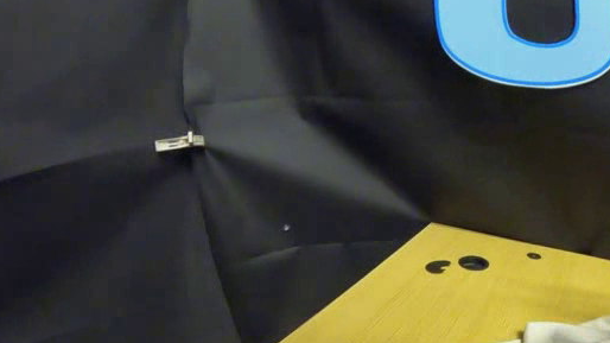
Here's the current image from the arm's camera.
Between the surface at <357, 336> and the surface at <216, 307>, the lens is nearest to the surface at <357, 336>.
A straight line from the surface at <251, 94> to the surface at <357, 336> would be 53.1 centimetres long.
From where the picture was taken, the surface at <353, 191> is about 74.9 centimetres away.
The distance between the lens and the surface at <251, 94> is 72.9 centimetres.
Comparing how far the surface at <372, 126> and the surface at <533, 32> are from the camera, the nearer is the surface at <533, 32>.
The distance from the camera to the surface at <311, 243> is 77.8 centimetres.
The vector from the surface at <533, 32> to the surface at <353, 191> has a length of 47.1 centimetres.
